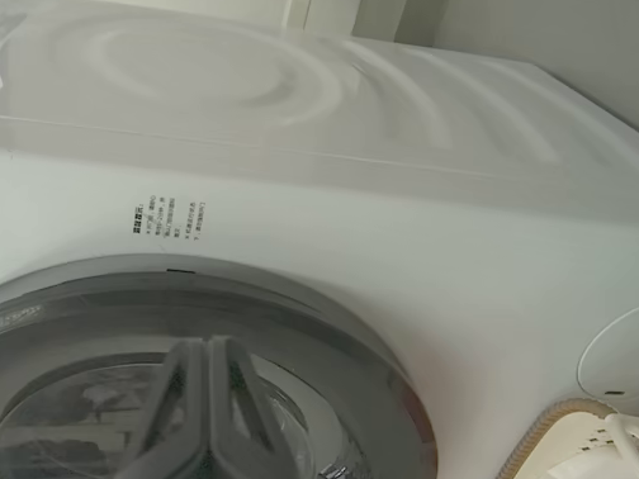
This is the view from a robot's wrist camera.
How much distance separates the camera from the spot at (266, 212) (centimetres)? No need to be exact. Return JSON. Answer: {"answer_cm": 42}
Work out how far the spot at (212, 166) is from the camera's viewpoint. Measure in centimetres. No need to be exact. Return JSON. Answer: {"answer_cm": 41}
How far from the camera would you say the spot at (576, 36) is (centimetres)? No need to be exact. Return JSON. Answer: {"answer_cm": 86}
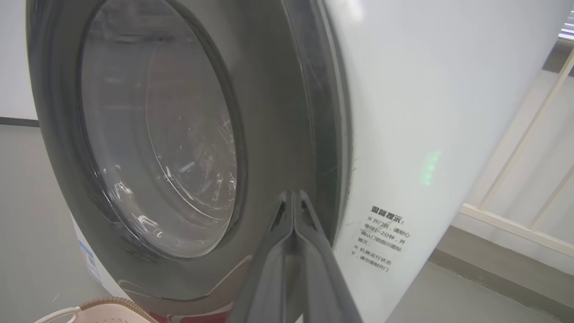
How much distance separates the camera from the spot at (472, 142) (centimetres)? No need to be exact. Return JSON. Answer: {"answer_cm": 13}
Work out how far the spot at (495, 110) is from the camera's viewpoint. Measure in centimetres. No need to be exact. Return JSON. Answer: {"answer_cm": 12}
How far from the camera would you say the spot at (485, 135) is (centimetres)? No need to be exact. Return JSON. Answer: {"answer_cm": 12}
